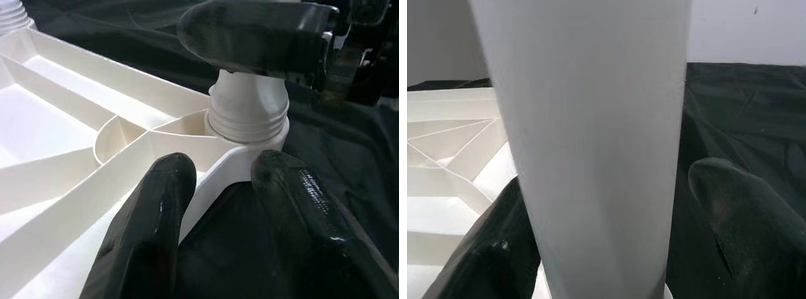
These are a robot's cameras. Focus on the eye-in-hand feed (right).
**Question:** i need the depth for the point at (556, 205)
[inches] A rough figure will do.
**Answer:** 2 in

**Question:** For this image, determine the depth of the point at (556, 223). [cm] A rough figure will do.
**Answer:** 6 cm

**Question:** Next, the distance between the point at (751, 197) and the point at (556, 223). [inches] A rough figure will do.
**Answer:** 2 in

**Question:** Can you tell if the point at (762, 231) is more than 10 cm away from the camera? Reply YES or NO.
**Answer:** NO

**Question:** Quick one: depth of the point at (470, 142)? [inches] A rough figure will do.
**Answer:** 10 in

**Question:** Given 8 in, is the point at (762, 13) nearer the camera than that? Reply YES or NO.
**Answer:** NO

